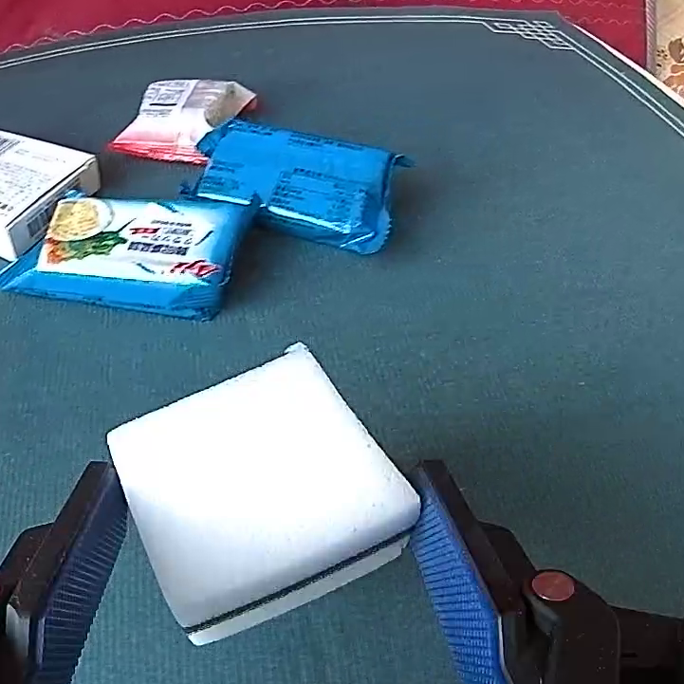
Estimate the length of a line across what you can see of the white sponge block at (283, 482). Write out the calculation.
Physical size ≈ 4.9 cm
Endpoints: (143, 547), (374, 440)
Apparent size = sqrt((374 - 143)^2 + (547 - 440)^2) = 255 px
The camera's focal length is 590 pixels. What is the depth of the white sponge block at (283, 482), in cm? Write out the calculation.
Distance from the camera = focal length * physical size / apparent size = 590 * 4.9 / 255 = 11.3 cm
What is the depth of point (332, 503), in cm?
10.4
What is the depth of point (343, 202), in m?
0.236
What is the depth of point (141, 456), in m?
0.112
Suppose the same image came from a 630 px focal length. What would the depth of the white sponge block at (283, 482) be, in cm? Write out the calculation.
Distance from the camera = focal length * physical size / apparent size = 630 * 4.9 / 255 = 12.1 cm
